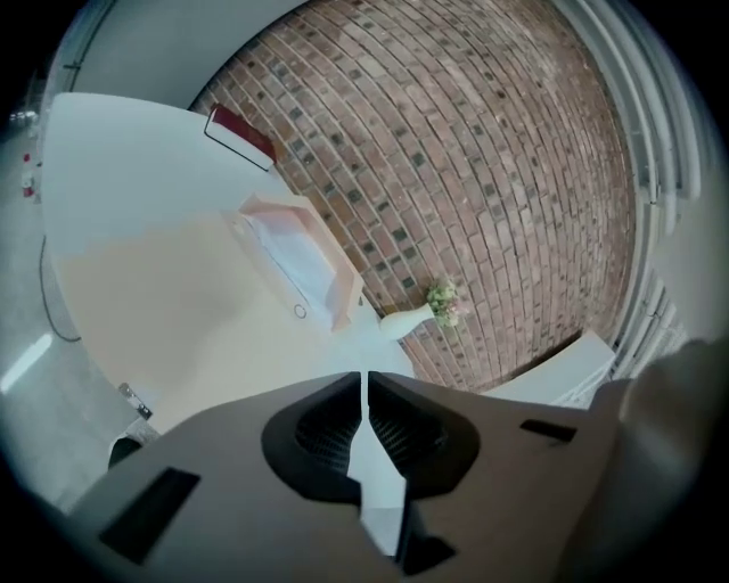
Query: What distance is the surface at (227, 297) from the camera at, in cm?
Result: 22.6 centimeters
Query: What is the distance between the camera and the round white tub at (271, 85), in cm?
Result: Not in the image
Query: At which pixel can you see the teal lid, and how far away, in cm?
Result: Teal lid not visible
Query: depth check: the shallow pale tray at (342, 298) beyond the surface at (384, 210)? True or false?
Result: False
